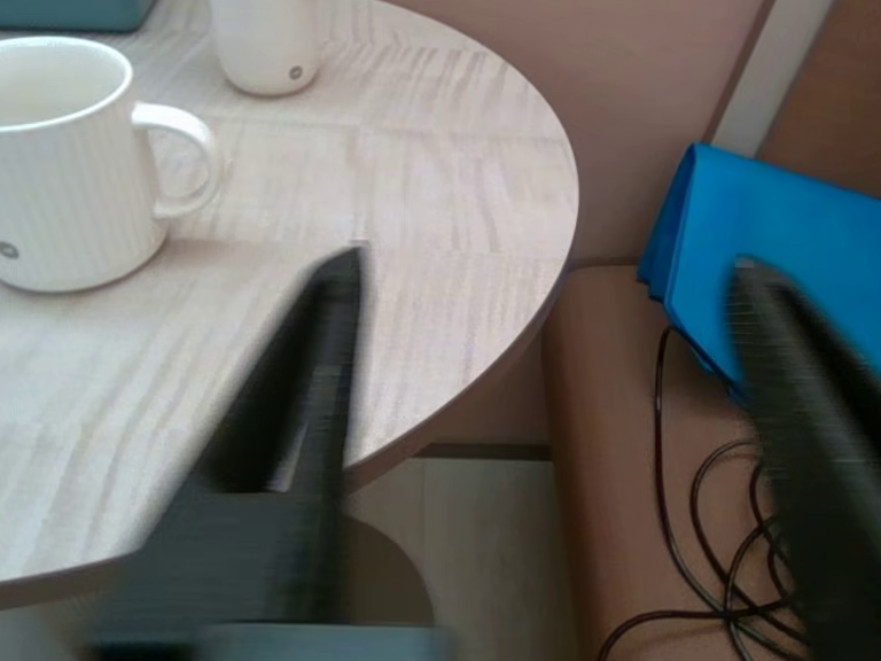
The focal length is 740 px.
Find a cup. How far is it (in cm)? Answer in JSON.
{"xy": [45, 164], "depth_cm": 31.0}
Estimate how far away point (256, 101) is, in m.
0.51
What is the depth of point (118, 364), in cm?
33.7
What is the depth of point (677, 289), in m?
0.68
